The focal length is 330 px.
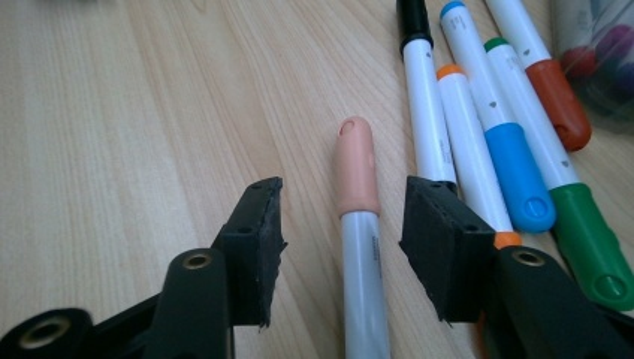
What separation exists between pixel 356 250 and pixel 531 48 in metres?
0.14

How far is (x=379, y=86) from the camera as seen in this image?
17.2 cm

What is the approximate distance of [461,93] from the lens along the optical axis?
0.15 meters

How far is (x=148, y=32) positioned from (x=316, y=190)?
0.14m

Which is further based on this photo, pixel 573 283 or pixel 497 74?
pixel 497 74

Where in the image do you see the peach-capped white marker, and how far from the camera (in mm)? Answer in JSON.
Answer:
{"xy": [358, 225], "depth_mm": 124}

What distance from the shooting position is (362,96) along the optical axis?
6.65 inches

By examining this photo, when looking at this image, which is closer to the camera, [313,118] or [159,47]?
[313,118]

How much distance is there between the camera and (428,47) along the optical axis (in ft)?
0.54

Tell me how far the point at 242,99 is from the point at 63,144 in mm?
88

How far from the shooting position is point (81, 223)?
138 mm

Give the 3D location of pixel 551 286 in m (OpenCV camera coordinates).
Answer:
(0.042, 0.019, 0.058)

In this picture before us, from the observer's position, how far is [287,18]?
19.5cm

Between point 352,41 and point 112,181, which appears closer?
point 112,181

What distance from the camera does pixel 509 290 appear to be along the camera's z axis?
0.06 m

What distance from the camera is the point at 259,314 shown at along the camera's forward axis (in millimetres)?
73

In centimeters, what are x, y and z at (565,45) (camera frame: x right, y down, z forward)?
(13.0, -7.0, 16.8)

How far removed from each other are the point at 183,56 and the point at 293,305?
14.6 centimetres
